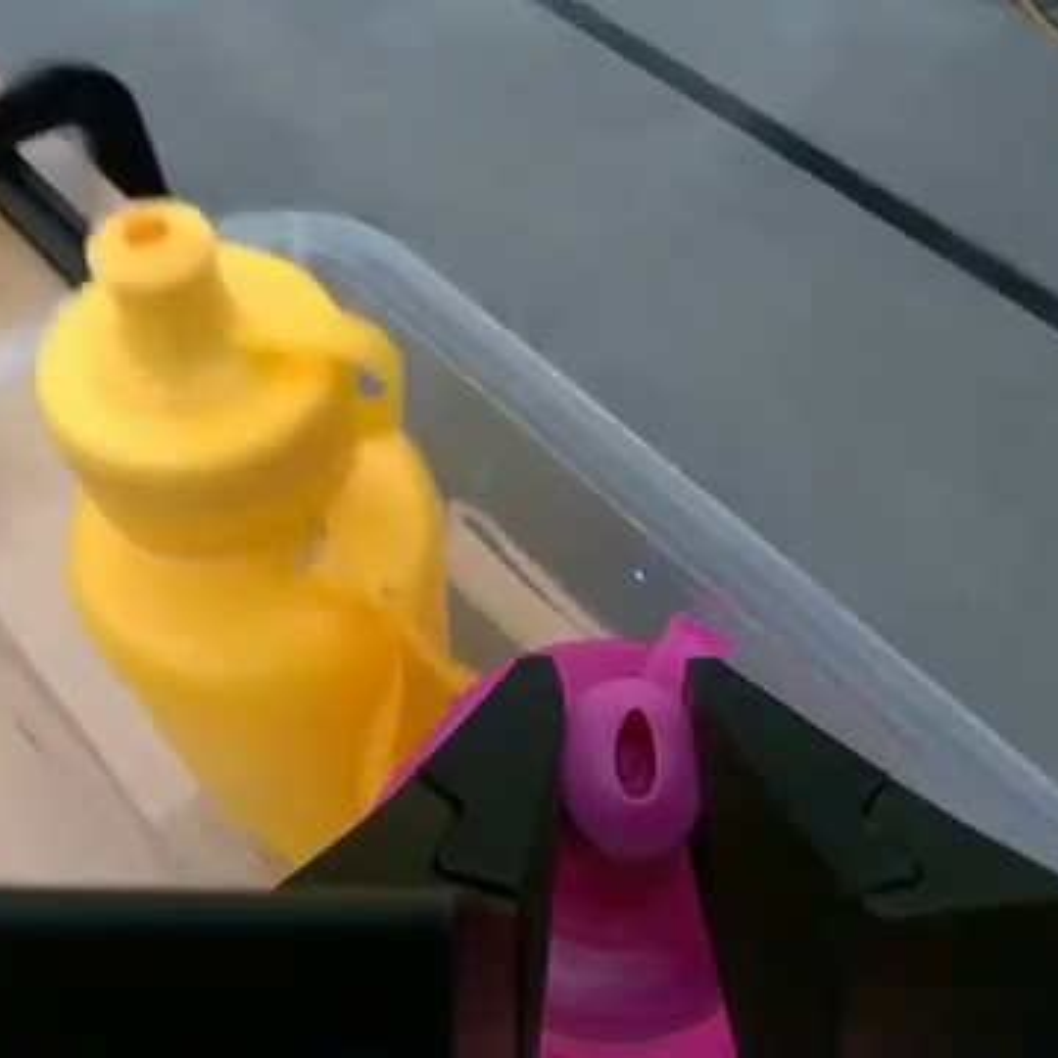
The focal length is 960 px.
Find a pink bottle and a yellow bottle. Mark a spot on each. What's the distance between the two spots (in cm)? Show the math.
Pink bottle: at (630, 1003), depth ≈ 9.9 cm
Yellow bottle: at (257, 530), depth ≈ 15.1 cm
Gap in the image plane ≈ 7.3 cm
Depth gap = 15.1 − 9.9 = 5.2 cm
Straight-line distance = √(gap in the image plane² + depth gap²) = √(7.3² + 5.2²) = 9.0 cm
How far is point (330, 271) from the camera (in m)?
0.200
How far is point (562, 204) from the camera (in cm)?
173.4
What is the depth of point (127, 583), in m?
0.166
